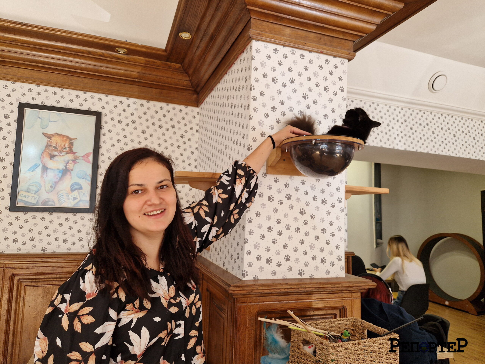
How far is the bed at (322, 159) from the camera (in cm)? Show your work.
Endpoints: (280, 147), (363, 147)
Physical span ≈ 32.7 cm
Span in the image = 363 - 280 = 83 px
Focal length ≈ 320 px
Depth = focal length × physical span / span in the image = 320 × 32.7 / 83 = 126.1 cm
